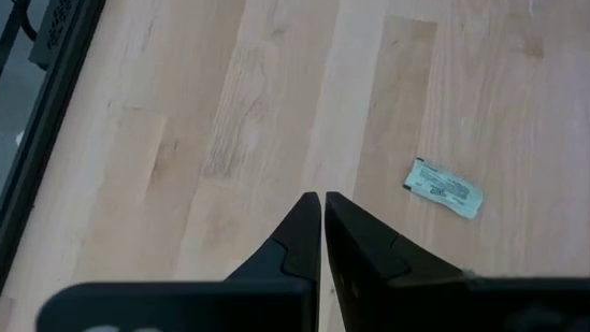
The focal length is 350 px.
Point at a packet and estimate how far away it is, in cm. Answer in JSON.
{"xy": [442, 187], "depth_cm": 28.7}
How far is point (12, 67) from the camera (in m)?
1.477
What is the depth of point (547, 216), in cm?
27.5
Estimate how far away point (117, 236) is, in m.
0.319
